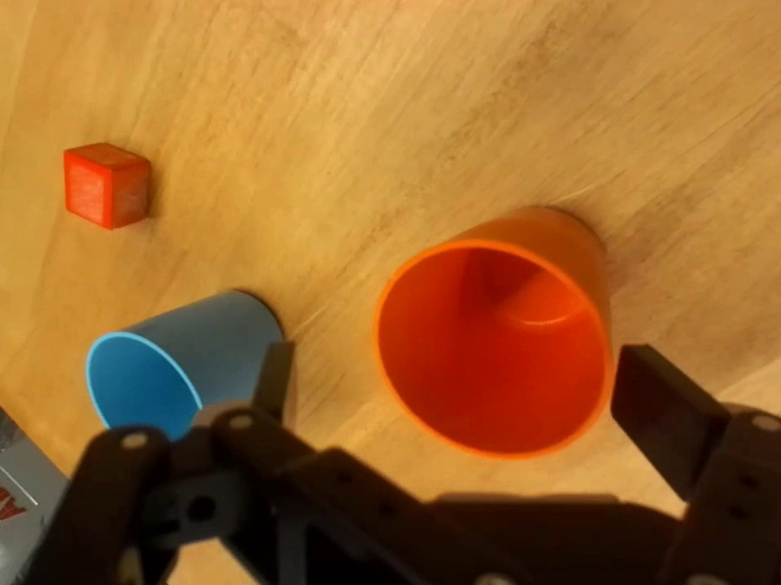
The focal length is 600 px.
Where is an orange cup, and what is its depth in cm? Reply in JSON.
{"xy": [492, 314], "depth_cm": 26.8}
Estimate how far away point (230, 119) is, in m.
0.301
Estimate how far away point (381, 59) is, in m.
0.254
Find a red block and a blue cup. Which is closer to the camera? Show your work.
Red block: pixel (106, 171), depth ≈ 31.7 cm
Blue cup: pixel (203, 376), depth ≈ 27.0 cm
Depths: 27.0 < 31.7
Closer: blue cup
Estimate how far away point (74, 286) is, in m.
0.414
